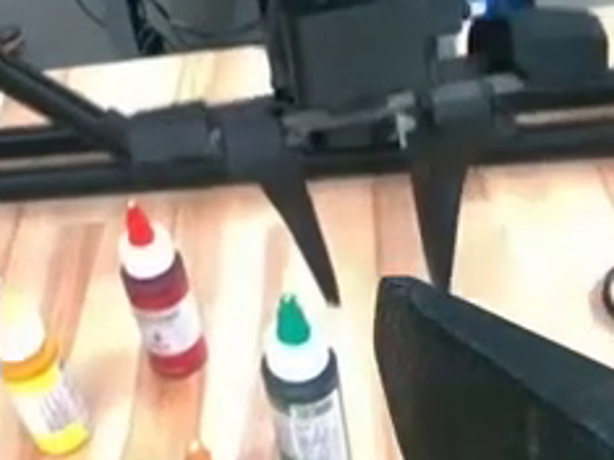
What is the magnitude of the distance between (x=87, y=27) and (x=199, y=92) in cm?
188.8

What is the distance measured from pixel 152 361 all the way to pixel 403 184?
0.708ft

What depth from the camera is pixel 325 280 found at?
370 mm

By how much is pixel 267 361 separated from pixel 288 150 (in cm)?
10.4

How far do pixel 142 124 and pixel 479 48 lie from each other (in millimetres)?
134

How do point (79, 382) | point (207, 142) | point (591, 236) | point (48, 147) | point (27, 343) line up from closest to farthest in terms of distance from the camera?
point (207, 142), point (27, 343), point (79, 382), point (591, 236), point (48, 147)

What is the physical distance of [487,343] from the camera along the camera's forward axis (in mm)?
89

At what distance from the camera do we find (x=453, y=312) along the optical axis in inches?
3.87

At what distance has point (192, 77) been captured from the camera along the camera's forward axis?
0.729 metres

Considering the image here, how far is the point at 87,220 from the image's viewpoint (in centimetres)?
60.4

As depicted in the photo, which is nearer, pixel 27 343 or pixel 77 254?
pixel 27 343

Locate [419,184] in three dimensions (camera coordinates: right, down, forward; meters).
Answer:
(0.043, -0.019, 0.361)

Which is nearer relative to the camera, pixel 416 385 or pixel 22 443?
pixel 416 385

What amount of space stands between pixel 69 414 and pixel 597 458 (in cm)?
40.8

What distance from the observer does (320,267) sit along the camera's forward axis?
0.367 metres

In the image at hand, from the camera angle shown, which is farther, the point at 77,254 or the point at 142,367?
the point at 77,254

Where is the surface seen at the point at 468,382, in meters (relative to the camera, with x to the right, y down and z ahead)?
(0.015, 0.015, 0.089)

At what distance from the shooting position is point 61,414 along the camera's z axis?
0.440 m

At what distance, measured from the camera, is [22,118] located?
2.334ft

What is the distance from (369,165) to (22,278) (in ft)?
0.828

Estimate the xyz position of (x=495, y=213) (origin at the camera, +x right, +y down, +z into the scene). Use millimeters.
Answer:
(114, -12, 571)

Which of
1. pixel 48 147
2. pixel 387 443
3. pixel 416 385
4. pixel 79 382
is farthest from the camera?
pixel 48 147

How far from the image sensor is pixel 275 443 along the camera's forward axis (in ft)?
1.504
